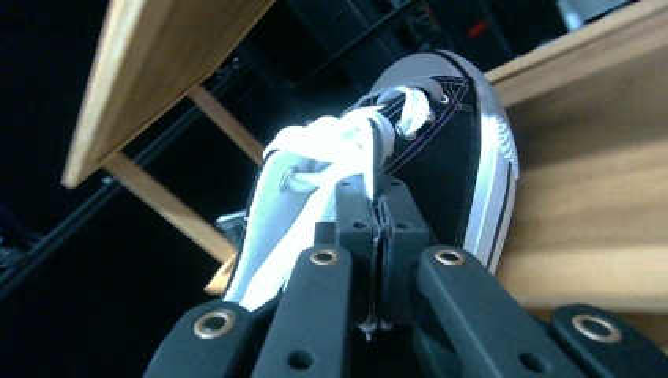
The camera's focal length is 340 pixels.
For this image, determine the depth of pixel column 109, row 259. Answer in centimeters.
105.5
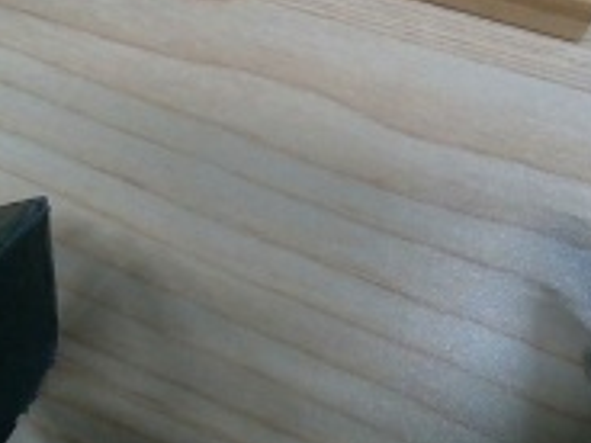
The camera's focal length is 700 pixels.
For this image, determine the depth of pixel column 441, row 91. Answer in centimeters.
12.6
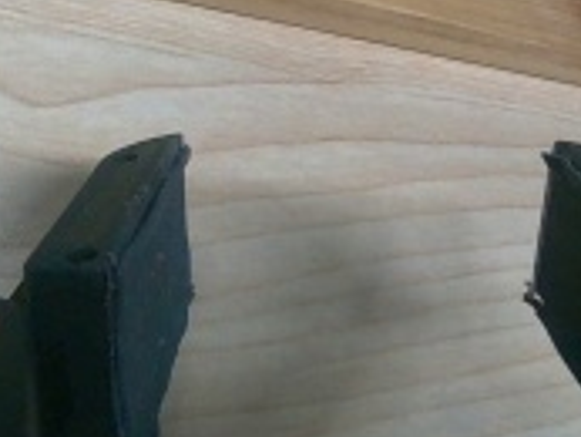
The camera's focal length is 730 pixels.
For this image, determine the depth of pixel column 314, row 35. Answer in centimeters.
14.9
